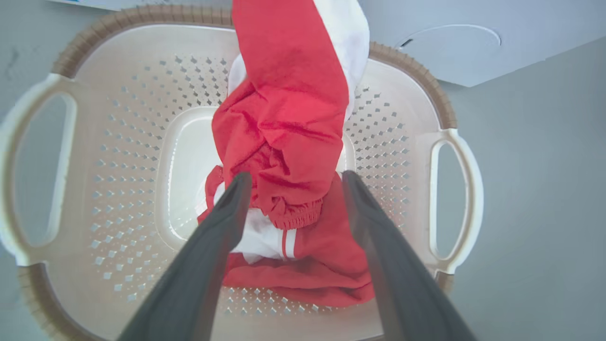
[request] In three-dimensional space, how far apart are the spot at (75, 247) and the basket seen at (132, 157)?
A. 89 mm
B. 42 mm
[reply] A
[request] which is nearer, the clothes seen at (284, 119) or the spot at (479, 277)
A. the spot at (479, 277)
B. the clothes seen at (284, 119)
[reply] B
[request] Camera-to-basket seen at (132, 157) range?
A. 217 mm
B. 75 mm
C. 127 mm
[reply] A
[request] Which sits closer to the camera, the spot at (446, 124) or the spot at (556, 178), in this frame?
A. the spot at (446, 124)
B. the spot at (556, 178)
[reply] A
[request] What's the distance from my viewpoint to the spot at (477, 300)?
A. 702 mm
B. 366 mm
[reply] B
